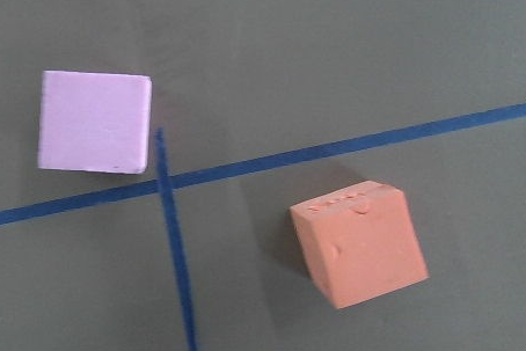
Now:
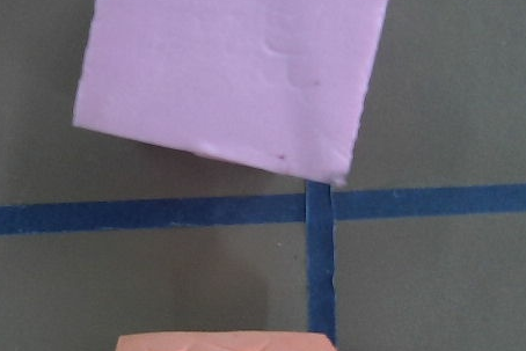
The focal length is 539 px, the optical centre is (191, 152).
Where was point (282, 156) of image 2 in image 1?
[116, 167]
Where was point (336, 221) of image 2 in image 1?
[174, 189]
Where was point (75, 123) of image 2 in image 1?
[40, 167]
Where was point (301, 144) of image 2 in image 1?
[123, 161]
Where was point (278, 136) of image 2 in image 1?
[115, 159]
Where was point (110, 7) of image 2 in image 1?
[47, 124]
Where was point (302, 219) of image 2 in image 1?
[158, 191]
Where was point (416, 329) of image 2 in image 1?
[221, 234]
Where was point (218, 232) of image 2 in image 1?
[120, 203]
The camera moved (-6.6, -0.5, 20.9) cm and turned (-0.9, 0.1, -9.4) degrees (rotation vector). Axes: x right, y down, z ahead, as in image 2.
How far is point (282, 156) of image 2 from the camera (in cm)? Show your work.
In image 1: (116, 167)
Lens distortion: small
Corrected for the turn = (116, 167) rotated by (0.9, -0.1, 9.4) degrees = (114, 146)
Shift in x = 114 - 282 = -168 px
Pixels from centre = 114 - 191 = -77 px
Depth = (focal length * move right - pixels from centre * move ahead) / shift = (539 * (-6.6) - (-77) * 20.9) / (-168) = (-3557.4 - (-1609.3)) / (-168) = -1948.1 / (-168) = 11.6 cm
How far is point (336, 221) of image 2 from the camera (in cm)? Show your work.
In image 1: (174, 189)
Lens distortion: small
Corrected for the turn = (174, 189) rotated by (0.9, -0.1, 9.4) degrees = (168, 177)
Shift in x = 168 - 336 = -168 px
Pixels from centre = 168 - 191 = -23 px
Depth = (focal length * move right - pixels from centre * move ahead) / shift = (539 * (-6.6) - (-23) * 20.9) / (-168) = (-3557.4 - (-480.7)) / (-168) = -3076.7 / (-168) = 18.3 cm
